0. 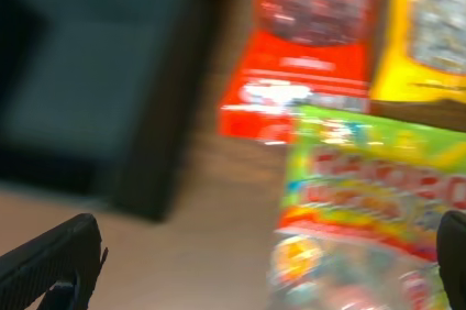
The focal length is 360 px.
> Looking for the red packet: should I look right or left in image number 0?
Right
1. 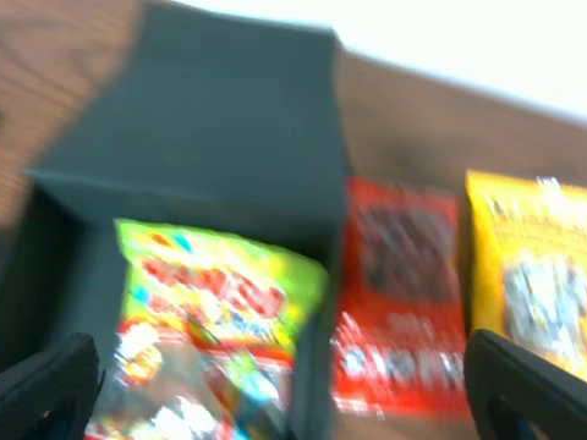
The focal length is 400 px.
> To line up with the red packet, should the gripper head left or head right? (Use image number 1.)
Right
